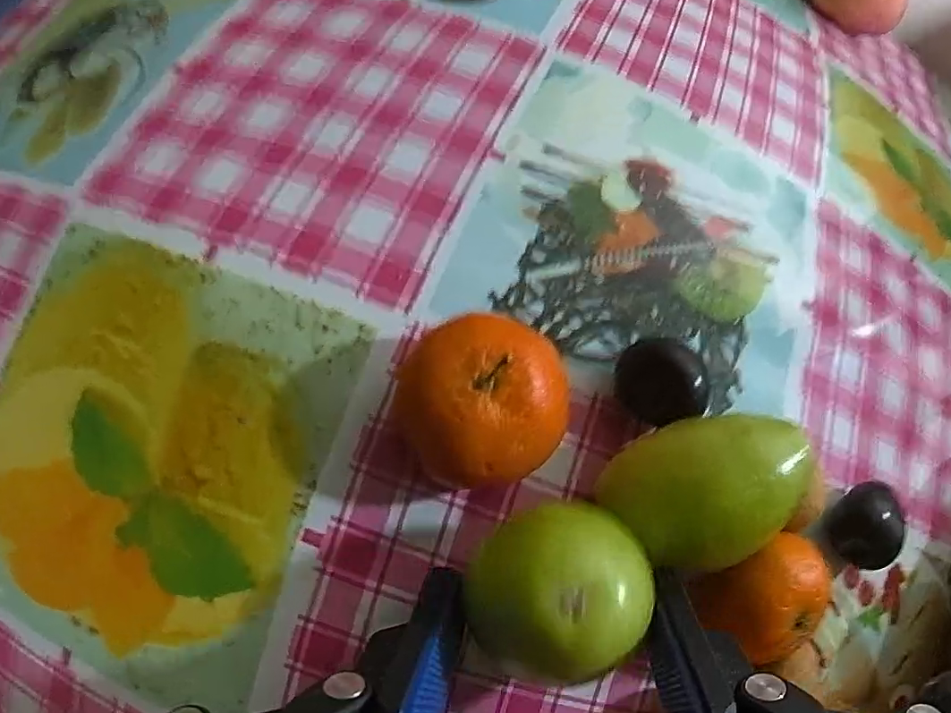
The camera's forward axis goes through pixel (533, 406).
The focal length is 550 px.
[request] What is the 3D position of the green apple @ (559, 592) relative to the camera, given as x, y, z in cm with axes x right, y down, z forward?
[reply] [0.2, 2.8, 9.7]
